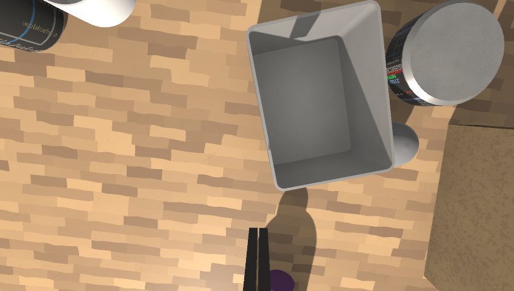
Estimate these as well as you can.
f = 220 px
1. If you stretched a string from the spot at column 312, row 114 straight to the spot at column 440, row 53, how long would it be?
approx. 11.3 cm
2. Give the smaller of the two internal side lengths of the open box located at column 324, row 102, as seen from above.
approx. 8.5 cm
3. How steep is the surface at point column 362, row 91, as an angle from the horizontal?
approx. 90°
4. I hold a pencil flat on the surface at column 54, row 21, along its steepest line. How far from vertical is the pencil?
approx. 0°
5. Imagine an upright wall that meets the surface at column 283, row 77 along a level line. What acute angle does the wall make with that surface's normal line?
approx. 0°
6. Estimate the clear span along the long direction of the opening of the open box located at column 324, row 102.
approx. 11.2 cm
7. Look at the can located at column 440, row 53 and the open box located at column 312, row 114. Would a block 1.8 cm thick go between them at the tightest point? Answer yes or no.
yes
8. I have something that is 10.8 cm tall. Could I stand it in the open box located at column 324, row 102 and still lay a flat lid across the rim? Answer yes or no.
no
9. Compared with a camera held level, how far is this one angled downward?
approx. 81°
